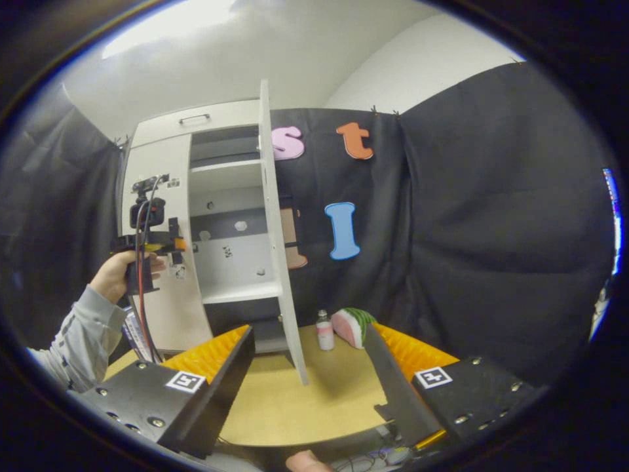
* **the spot at pixel 361,288 camera depth:** 1068 mm
* **the small bottle near 324,332 camera depth:** 734 mm
* **the spot at pixel 369,157 camera depth:** 1036 mm
* **the spot at pixel 444,210 camera depth:** 874 mm
* **the spot at pixel 441,299 camera depth:** 911 mm
